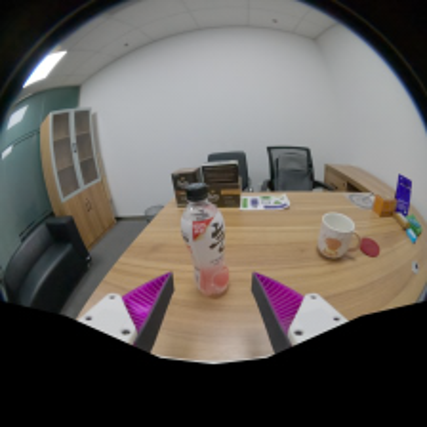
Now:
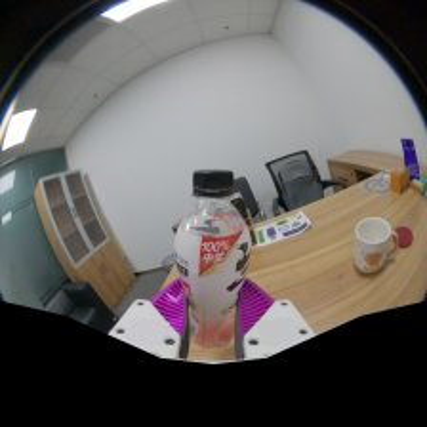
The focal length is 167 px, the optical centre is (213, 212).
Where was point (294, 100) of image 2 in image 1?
[314, 101]
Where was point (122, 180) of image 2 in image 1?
[129, 125]
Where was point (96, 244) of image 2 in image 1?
[87, 182]
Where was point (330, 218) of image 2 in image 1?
[308, 207]
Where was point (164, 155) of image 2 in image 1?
[176, 111]
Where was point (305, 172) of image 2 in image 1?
[302, 167]
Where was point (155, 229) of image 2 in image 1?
[146, 178]
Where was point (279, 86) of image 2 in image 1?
[304, 85]
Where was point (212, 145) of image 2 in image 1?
[223, 115]
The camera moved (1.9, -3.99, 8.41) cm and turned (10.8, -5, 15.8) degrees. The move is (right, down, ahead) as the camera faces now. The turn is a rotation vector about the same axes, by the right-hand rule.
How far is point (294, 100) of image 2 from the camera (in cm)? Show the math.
Match in image 1: (314, 101)
Lens distortion: too large to triangulate
Estimated depth: about 132.4 cm
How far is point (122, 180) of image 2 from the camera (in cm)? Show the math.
Match in image 1: (129, 125)
Lens distortion: too large to triangulate
Estimated depth: about 183.0 cm
